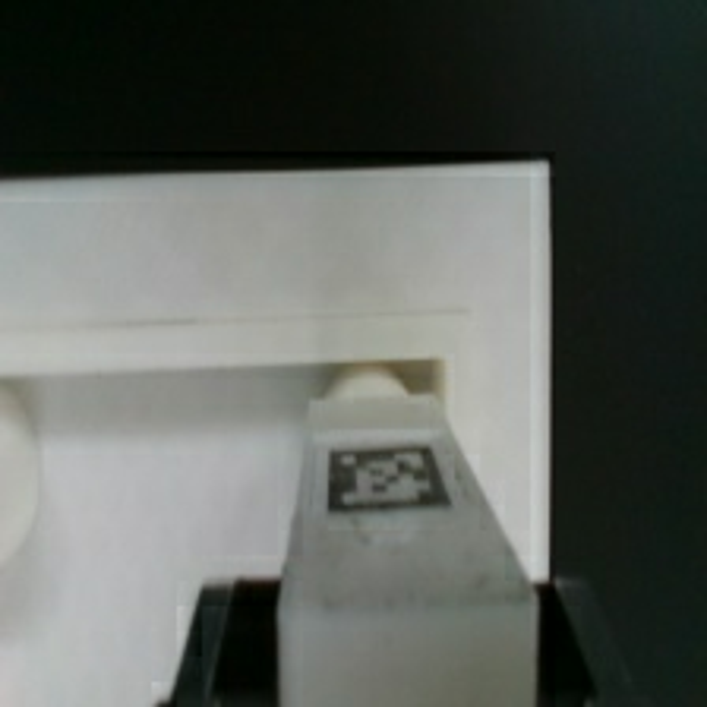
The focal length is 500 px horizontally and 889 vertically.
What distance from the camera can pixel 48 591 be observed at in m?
0.152

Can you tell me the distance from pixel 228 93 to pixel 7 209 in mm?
58

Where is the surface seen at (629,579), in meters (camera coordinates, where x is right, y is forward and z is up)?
(0.086, 0.159, -0.041)

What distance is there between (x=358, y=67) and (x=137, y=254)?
0.224 feet

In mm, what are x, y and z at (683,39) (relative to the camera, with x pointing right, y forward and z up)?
(97, 149, 52)

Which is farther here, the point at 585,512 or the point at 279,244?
the point at 585,512

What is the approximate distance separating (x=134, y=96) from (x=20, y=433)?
0.211ft

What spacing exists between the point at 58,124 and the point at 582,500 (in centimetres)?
16.9

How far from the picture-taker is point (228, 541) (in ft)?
0.500

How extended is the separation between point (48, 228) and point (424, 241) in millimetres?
91

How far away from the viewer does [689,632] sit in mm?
161

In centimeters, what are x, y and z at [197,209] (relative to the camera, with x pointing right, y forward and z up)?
(-3.9, 12.0, 1.9)

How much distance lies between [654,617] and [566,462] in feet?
0.137

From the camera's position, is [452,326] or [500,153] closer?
[452,326]

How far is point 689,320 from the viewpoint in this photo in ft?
0.506

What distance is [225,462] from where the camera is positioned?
151mm

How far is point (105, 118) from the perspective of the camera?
144 millimetres

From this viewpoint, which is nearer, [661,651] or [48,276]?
[48,276]

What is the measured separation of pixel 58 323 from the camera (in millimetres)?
122

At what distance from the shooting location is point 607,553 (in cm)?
15.8

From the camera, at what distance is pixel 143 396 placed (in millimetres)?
149
